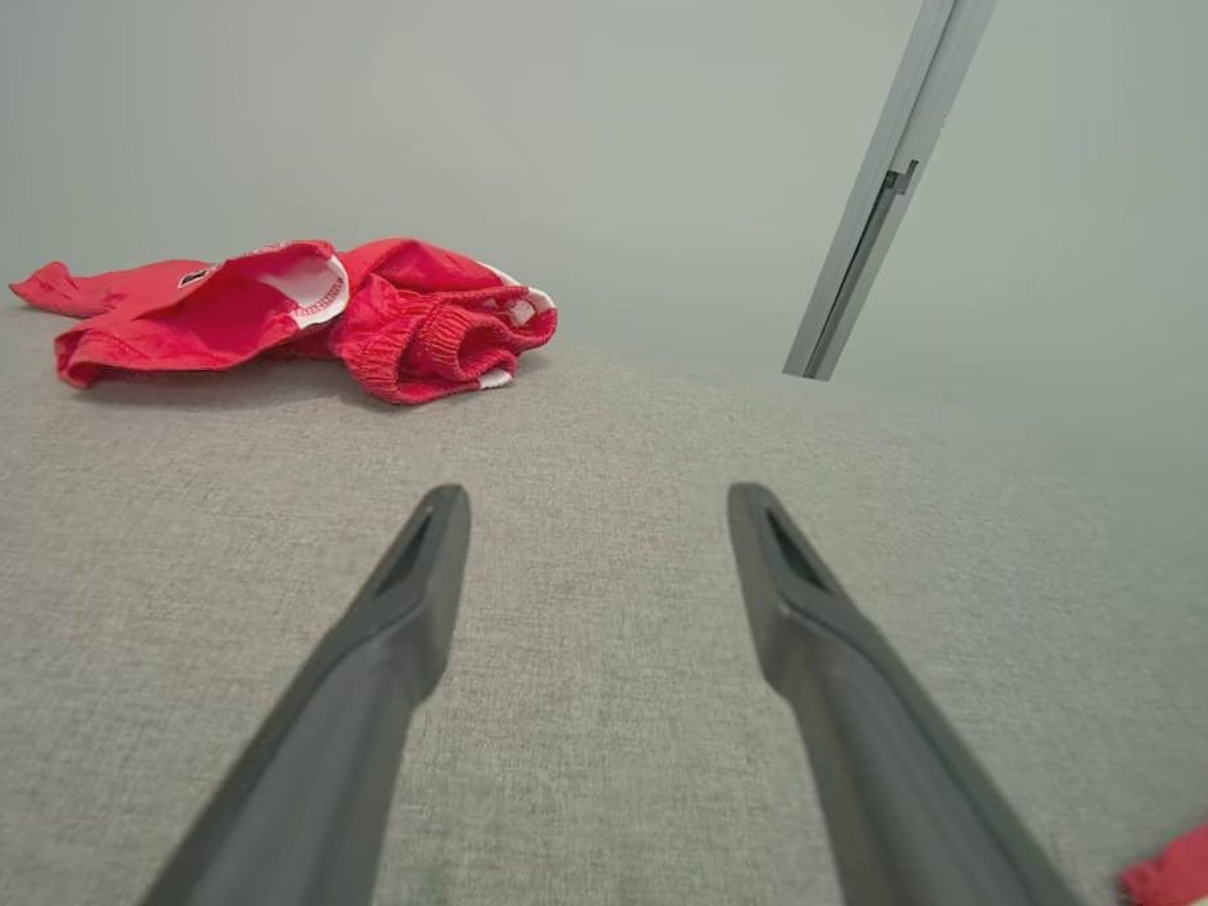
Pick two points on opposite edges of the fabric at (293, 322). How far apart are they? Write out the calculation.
Actual span ≈ 23.9 cm
Opposite edges: (81, 322), (556, 322)
Apparent span = 556 - 81 = 475 px
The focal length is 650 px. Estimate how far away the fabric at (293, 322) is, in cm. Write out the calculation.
Depth = focal length · actual span / apparent span = 650 · 23.9 / 475 = 32.7 cm
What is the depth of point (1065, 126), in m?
0.676
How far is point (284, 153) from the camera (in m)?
0.650
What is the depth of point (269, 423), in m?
0.292
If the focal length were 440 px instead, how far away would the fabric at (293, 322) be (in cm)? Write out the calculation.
Depth = focal length · actual span / apparent span = 440 · 23.9 / 475 = 22.1 cm
